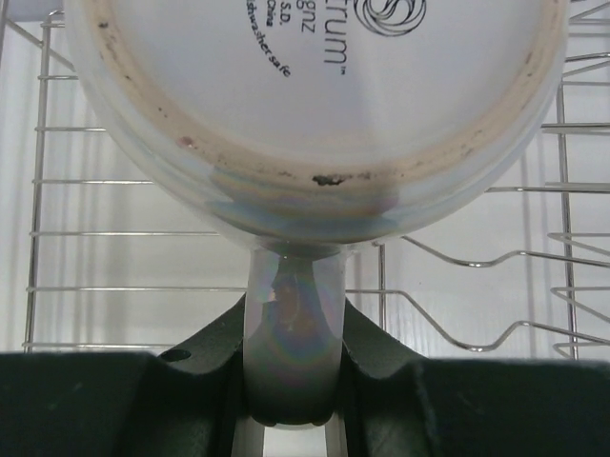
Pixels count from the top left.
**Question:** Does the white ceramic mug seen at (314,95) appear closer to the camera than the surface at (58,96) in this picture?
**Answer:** Yes

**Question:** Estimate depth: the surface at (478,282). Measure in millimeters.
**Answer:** 230 mm

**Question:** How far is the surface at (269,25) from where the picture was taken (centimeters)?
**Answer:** 7.0 cm

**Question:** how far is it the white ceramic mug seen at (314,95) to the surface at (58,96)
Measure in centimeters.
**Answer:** 23.4 cm

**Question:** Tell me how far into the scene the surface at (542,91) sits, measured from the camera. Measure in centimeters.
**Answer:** 7.2 cm

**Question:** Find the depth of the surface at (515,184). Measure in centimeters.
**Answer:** 23.6 cm

